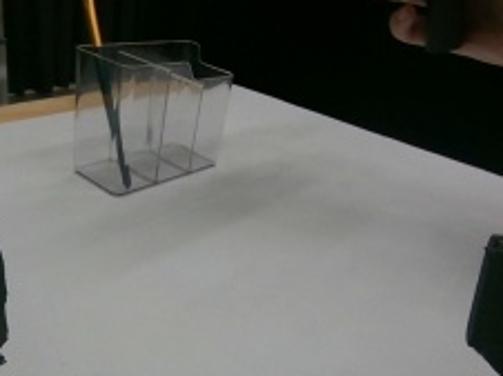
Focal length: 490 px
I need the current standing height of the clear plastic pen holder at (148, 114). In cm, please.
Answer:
It's 10.0 cm tall.
